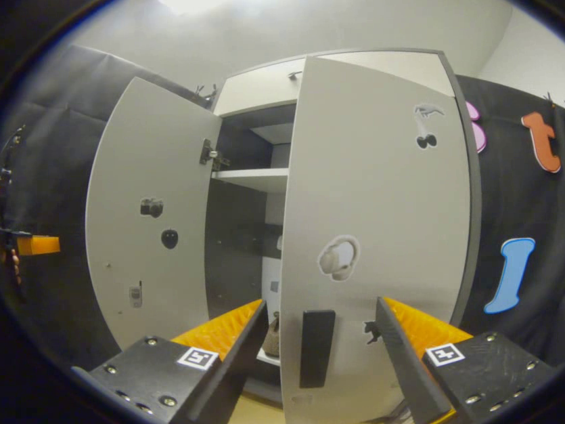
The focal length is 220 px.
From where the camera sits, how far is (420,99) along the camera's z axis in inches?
8.55

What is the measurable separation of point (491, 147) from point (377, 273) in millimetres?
607

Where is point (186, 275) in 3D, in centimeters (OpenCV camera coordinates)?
(-20.3, 14.5, 40.2)

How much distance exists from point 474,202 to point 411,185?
11.7cm

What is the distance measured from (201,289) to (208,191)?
247 mm

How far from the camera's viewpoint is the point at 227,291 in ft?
1.729

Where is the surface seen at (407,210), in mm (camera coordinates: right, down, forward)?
(143, -2, 220)

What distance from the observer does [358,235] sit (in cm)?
22.0

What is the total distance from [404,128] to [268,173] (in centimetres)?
25.4

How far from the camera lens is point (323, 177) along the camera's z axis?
8.49 inches

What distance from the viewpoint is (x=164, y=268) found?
1.160 feet

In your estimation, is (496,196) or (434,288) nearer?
(434,288)

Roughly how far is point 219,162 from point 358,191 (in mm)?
359

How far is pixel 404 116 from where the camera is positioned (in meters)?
0.217

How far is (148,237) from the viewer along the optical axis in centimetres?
32.4

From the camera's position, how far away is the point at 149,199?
12.73 inches

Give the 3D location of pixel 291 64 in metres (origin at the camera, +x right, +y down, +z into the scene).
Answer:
(0.002, -0.373, 0.380)

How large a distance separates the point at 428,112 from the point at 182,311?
0.591 m

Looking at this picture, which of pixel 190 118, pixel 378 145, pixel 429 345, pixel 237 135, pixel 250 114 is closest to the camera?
pixel 429 345

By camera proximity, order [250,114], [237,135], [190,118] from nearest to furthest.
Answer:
[190,118]
[250,114]
[237,135]

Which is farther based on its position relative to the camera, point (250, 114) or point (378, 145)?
point (250, 114)

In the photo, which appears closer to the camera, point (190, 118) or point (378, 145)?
point (378, 145)

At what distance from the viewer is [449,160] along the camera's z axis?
8.59 inches
